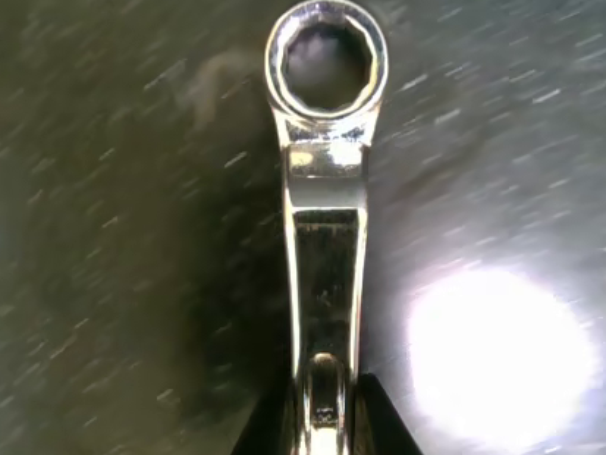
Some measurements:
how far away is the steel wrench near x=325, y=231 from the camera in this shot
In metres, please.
The steel wrench near x=325, y=231 sits about 0.089 metres away.

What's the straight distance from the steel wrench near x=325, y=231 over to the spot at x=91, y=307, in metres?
I get 0.053 metres.

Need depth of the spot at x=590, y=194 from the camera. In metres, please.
It's roughly 0.100 metres from the lens.

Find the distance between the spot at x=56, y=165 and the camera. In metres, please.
The depth is 0.099 metres.

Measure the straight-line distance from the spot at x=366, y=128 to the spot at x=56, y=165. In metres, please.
Roughly 0.064 metres.

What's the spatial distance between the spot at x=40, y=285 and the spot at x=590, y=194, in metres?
approx 0.119 metres

